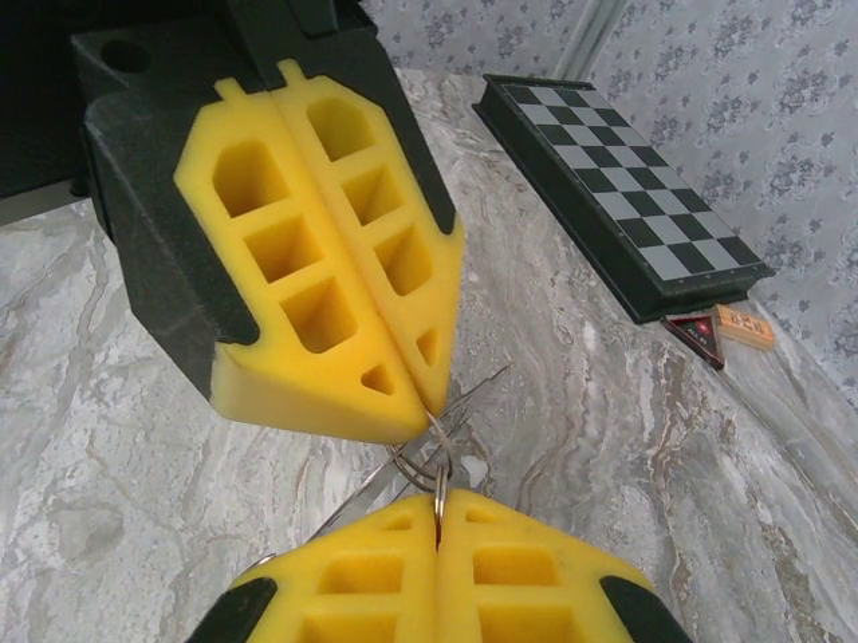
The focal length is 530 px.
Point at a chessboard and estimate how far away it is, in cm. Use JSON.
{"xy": [657, 244], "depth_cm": 51.1}
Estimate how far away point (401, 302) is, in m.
0.091
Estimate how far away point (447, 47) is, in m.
0.732
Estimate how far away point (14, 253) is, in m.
0.345
